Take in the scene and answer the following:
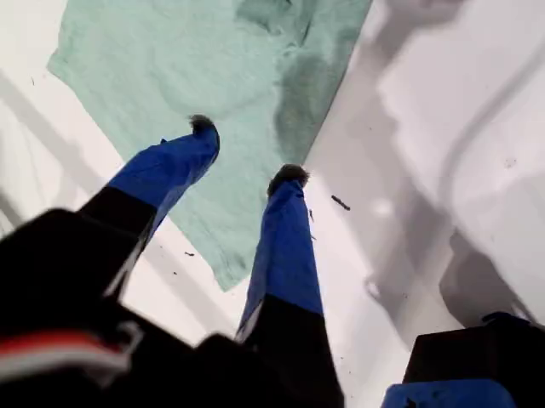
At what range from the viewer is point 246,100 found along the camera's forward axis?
287mm

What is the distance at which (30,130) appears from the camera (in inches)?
17.15

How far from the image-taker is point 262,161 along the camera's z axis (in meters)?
0.295

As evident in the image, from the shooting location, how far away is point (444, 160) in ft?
0.766

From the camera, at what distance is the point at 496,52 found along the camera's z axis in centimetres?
20.7

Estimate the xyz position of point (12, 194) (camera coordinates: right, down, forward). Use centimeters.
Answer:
(-30.0, -1.2, 49.1)

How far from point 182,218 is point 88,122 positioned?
12.8cm

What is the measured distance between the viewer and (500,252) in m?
0.232

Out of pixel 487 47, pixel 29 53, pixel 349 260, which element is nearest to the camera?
pixel 487 47

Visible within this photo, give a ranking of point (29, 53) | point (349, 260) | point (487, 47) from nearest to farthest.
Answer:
point (487, 47) < point (349, 260) < point (29, 53)

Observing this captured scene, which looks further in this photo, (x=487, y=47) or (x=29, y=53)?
(x=29, y=53)

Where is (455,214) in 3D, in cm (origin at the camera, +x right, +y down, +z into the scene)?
(10.5, 0.6, 23.9)

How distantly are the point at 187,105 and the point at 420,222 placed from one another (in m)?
0.186

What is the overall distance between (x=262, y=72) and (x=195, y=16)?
2.53 inches

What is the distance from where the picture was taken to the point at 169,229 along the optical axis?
0.369 m

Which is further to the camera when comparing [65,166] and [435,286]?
[65,166]

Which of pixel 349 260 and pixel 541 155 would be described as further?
pixel 349 260

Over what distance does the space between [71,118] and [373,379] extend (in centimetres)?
34.5

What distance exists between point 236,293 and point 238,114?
0.482 feet

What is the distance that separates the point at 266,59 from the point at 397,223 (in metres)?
0.133

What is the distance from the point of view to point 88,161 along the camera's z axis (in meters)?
0.400

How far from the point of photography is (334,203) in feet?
0.903

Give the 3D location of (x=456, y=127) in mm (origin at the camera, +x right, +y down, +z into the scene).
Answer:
(100, -41, 226)
